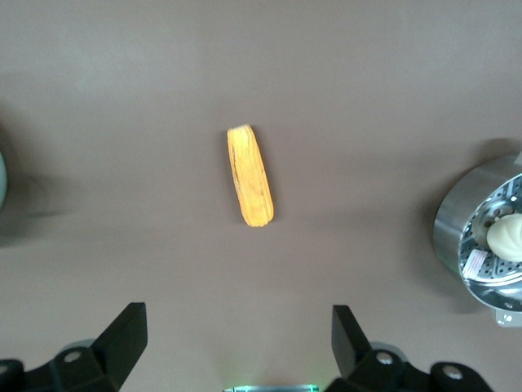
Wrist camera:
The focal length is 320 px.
(1) Homework: given the wrist camera view, must the robot's hand move up or down to point directly at the corn?
Solution: up
(2) Forward distance along the tool axis, fingertips to the corn, in meters? Leave out the unit.
Solution: 0.306
